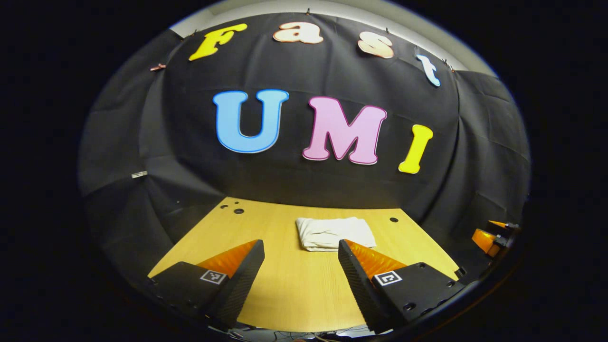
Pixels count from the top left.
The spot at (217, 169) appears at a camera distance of seventy centimetres.
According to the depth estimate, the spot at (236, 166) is seventy centimetres from the camera.
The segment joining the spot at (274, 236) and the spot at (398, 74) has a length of one hundred three centimetres.
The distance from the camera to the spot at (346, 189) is seventy-five centimetres.
